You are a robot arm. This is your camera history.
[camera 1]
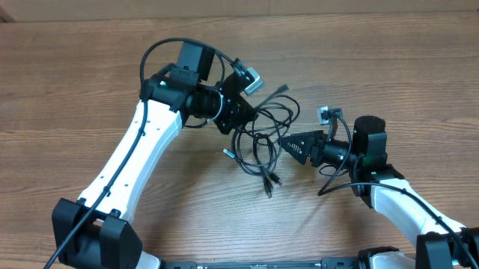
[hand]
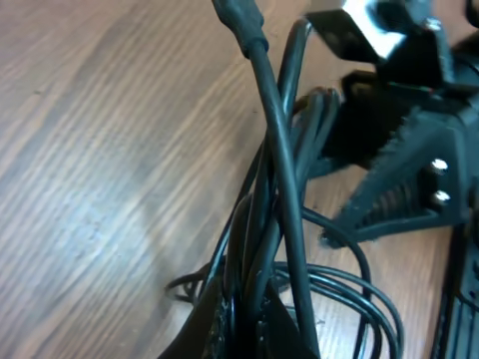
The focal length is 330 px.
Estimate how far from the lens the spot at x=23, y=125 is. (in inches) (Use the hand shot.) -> 11.2
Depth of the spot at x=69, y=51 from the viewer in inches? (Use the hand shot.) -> 12.5
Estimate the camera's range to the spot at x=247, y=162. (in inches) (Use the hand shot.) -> 13.7
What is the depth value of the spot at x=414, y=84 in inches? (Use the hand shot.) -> 7.3
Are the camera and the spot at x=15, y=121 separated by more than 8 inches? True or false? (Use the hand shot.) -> True
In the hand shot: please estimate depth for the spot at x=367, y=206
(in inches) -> 6.3
